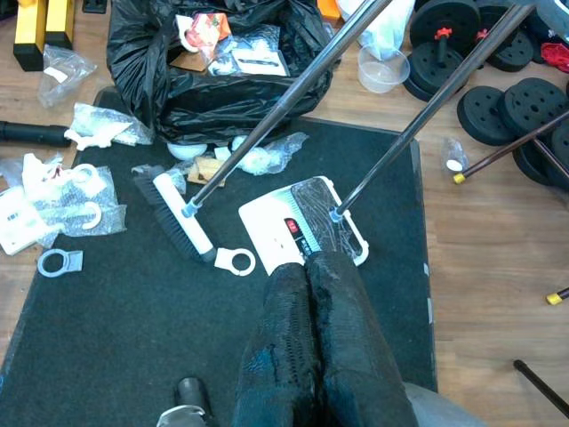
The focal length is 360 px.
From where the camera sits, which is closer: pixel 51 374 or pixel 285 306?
pixel 285 306

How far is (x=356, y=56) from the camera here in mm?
1159

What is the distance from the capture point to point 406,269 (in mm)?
919

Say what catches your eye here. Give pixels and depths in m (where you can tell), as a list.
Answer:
- long metal-shafted broom (267, 121): 0.547 m
- black floor mat (107, 338): 0.750 m
- white long-handled dustpan (298, 232): 0.888 m
- white plastic ring (237, 261)

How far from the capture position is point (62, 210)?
2.673ft

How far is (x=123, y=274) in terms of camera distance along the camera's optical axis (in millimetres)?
797

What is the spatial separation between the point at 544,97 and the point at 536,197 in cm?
32.9

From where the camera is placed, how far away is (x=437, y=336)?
0.882 m

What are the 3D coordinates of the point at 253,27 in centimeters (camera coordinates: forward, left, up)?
(90.9, 8.9, 47.1)

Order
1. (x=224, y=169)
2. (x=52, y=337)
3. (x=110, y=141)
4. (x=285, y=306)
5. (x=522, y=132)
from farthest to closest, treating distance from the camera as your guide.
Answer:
(x=522, y=132) → (x=110, y=141) → (x=52, y=337) → (x=224, y=169) → (x=285, y=306)

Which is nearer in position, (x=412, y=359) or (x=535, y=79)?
(x=412, y=359)

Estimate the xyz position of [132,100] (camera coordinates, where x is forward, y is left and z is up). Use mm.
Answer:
(766, 335, 241)

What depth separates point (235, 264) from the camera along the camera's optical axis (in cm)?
84.3

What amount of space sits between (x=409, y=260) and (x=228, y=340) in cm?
48.9

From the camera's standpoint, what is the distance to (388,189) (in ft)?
3.240

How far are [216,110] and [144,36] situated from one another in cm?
21.4

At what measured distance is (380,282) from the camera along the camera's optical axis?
89.3 centimetres

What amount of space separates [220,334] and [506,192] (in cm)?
90.5
